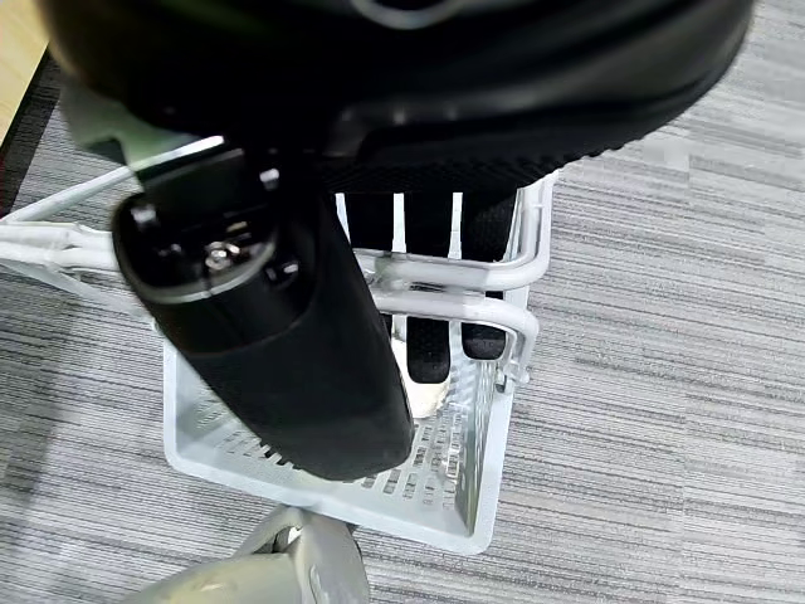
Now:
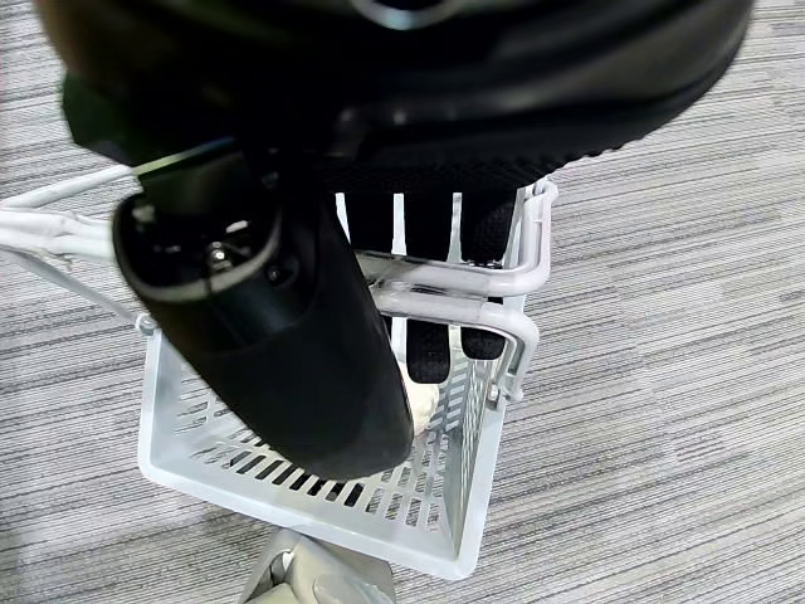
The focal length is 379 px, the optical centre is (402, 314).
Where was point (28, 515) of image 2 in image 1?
[75, 396]
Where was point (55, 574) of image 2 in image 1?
[75, 457]
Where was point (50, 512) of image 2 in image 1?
[94, 402]
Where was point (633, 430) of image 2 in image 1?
[644, 569]
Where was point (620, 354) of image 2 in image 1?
[663, 487]
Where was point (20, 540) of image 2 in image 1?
[59, 415]
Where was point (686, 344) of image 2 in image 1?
[735, 506]
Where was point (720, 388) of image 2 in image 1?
[751, 564]
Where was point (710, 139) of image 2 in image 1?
out of view
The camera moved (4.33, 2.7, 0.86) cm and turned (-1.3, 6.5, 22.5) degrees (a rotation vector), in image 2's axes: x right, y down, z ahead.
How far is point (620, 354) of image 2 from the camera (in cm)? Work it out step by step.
Match in image 1: (663, 487)
Lens distortion: small
Without the rotation = (663, 487) rotated by (1.3, -6.5, -22.5) degrees = (643, 369)
Disparity in x = 643 − 620 = 23 px
Pixels from centre = 643 − 402 = 241 px
Depth = (focal length × move right − pixels from centre × move ahead) / disparity = (379 × 4.33 − 241 × 0.86) / 23 = (1641.07 − 207.26) / 23 = 1433.81 / 23 = 62.3 cm
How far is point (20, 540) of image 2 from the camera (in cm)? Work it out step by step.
Match in image 1: (59, 415)
Lens distortion: too large to triangulate
Estimated depth ≈ 49.6 cm
